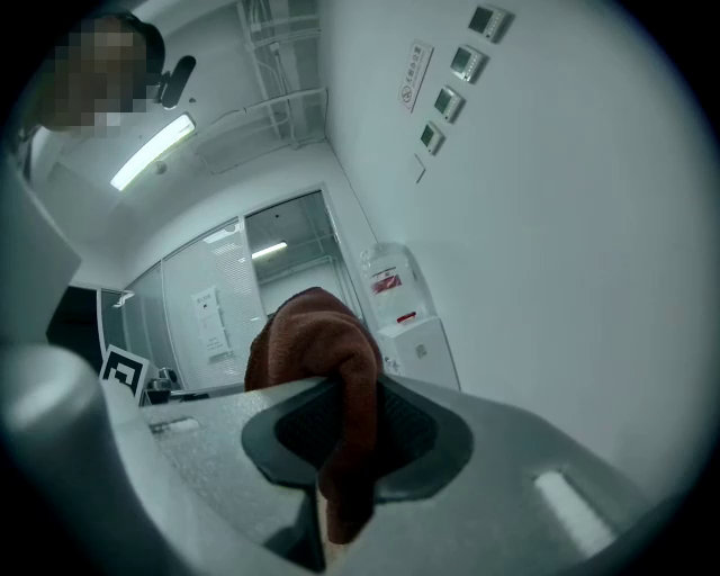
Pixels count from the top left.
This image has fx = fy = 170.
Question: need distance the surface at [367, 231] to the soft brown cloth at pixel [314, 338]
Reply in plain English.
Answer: Roughly 148.3 cm in a straight line.

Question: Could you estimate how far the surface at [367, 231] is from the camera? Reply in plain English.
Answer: That's 147.9 cm.

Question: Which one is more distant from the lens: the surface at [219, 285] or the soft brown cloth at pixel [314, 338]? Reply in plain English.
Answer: I think the surface at [219, 285].

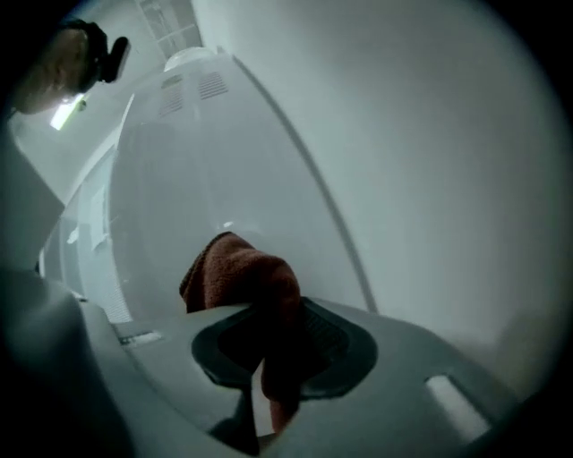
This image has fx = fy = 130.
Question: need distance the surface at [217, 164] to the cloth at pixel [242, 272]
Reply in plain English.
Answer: Roughly 17.9 cm in a straight line.

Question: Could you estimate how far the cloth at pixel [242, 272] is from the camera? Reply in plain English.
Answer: That's 8.7 cm.

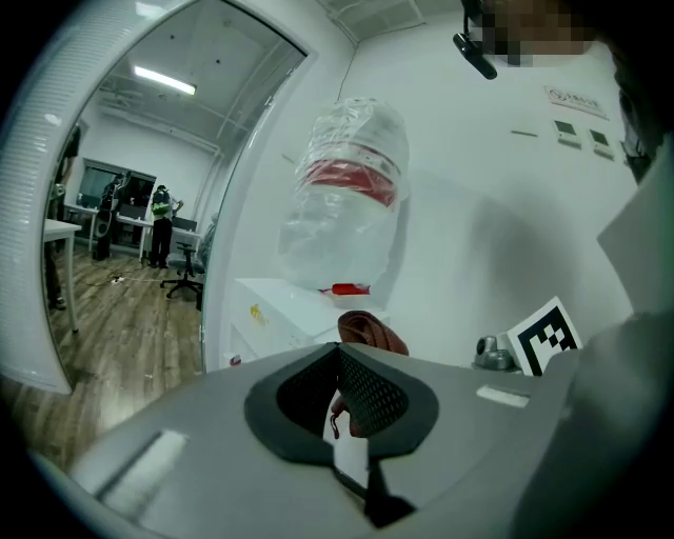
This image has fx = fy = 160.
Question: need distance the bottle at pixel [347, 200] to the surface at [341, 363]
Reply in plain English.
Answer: Roughly 23.7 cm in a straight line.

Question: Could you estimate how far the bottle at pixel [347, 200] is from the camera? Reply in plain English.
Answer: That's 25.5 cm.

